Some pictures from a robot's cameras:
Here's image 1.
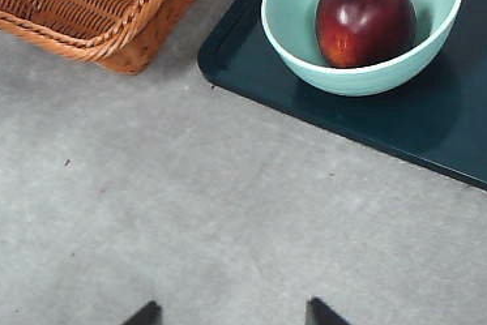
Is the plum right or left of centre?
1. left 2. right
2.
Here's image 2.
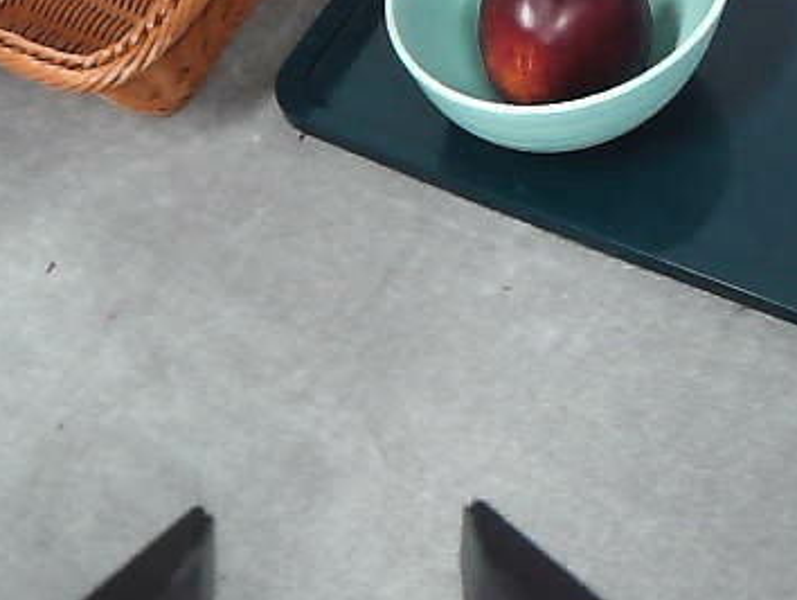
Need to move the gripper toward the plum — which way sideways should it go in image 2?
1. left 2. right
2.
